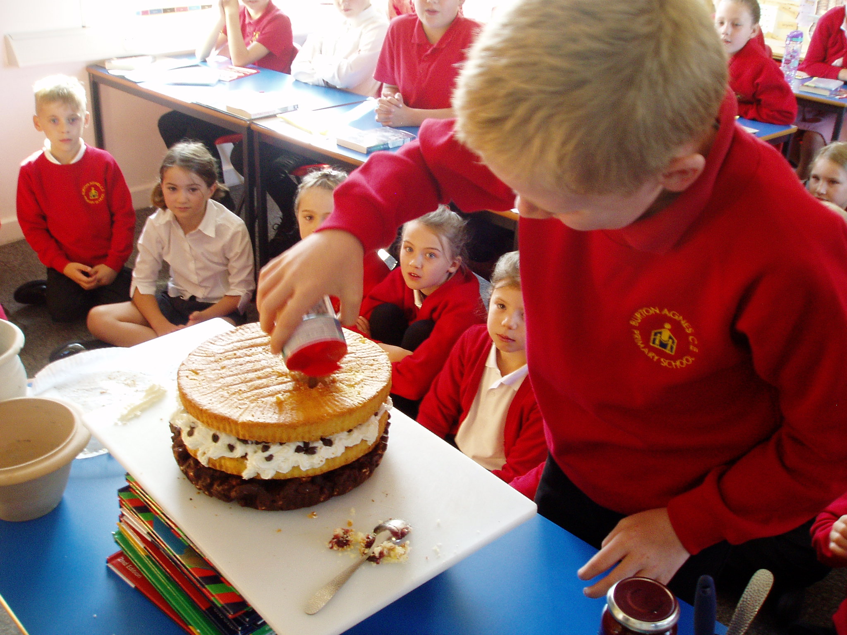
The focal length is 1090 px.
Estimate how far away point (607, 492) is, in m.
1.266
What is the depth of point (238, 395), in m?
1.157
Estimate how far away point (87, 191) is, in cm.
299.8
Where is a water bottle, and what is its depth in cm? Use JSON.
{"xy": [792, 56], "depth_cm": 431.1}
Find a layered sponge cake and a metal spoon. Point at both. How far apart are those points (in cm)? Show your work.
Layered sponge cake: at (279, 421), depth ≈ 111.3 cm
Metal spoon: at (339, 580), depth ≈ 105.6 cm
Difference across the image ≈ 16.1 cm
Depth difference = 111.3 − 105.6 = 5.7 cm
Distance = √(difference across the image² + depth difference²) = √(16.1² + 5.7²) = 17.1 cm
